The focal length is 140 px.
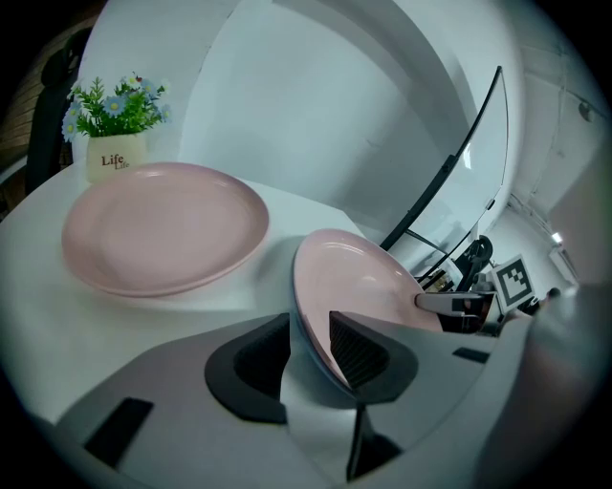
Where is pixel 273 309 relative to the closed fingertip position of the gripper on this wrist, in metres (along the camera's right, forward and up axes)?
(-0.046, 0.031, -0.017)

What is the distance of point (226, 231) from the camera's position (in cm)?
17.5

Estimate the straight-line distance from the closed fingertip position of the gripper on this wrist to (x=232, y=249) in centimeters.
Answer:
11.7

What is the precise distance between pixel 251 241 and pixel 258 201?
7.8cm

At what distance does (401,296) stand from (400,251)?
1.248 meters

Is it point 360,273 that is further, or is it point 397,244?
point 397,244

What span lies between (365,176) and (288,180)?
1.222 feet

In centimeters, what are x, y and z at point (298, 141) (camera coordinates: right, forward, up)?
(-3.6, 45.0, 36.5)

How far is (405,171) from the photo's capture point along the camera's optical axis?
661mm

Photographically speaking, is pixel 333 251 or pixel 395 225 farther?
pixel 395 225

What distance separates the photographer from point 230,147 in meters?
0.391

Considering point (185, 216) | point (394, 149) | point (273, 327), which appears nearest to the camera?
point (273, 327)

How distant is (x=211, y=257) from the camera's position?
0.141 meters

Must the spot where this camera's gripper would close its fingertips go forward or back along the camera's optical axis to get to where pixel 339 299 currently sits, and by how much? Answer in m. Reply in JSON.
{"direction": "forward", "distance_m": 0.041}

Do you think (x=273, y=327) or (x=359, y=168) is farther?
(x=359, y=168)

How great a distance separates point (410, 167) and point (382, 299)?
83.5 cm

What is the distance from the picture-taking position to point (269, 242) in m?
0.213

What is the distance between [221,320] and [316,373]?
10.4 cm

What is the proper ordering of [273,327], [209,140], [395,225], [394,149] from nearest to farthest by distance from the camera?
[273,327]
[209,140]
[394,149]
[395,225]

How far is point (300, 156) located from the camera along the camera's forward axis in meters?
0.489

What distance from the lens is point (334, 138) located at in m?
0.475

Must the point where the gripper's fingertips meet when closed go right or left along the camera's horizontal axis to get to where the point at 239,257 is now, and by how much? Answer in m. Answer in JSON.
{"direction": "left", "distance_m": 0.078}

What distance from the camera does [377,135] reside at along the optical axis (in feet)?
1.633

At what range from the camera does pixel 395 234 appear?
49.2cm

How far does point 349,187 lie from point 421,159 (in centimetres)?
50.0

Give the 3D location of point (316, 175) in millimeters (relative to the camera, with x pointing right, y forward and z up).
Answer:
(34, 562, 284)

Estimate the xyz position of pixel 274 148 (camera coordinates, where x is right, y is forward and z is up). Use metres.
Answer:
(-0.119, 0.442, 0.334)
